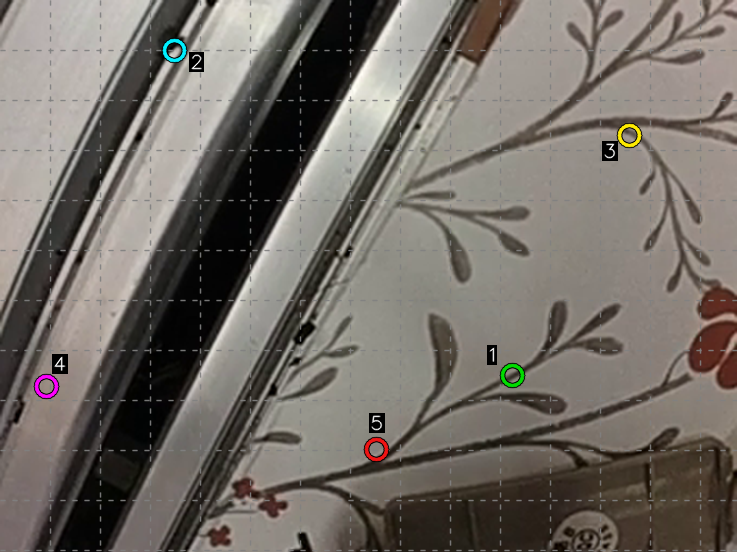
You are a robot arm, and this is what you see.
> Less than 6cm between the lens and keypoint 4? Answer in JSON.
{"answer": false}
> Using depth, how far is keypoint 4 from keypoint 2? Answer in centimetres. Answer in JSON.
{"answer_cm": 5.5}
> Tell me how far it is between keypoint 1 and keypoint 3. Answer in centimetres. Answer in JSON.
{"answer_cm": 4.0}
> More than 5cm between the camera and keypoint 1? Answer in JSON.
{"answer": true}
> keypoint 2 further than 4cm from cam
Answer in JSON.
{"answer": true}
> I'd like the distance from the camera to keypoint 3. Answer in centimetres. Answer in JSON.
{"answer_cm": 10.3}
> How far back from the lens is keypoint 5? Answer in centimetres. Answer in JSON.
{"answer_cm": 11.0}
